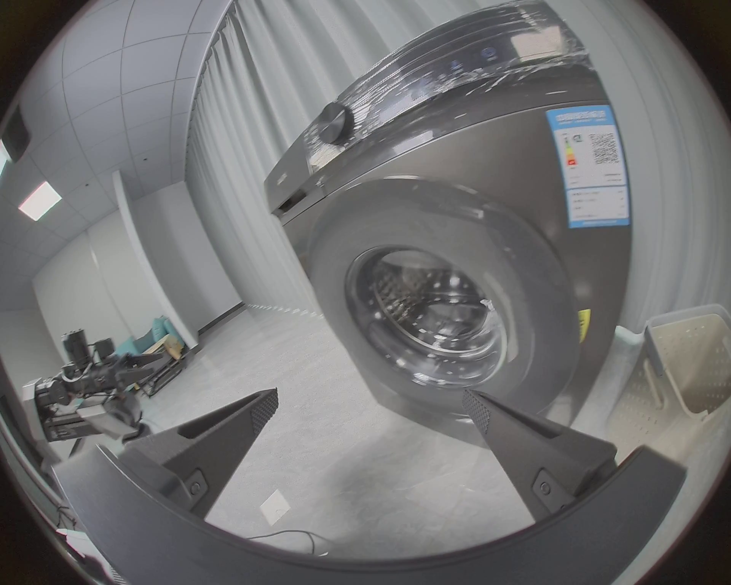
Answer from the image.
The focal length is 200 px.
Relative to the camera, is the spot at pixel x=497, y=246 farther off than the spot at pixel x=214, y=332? no
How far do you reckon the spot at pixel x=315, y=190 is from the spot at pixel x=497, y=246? 28 centimeters
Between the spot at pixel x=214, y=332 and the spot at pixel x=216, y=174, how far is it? 248 centimeters
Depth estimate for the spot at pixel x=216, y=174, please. 164 centimeters
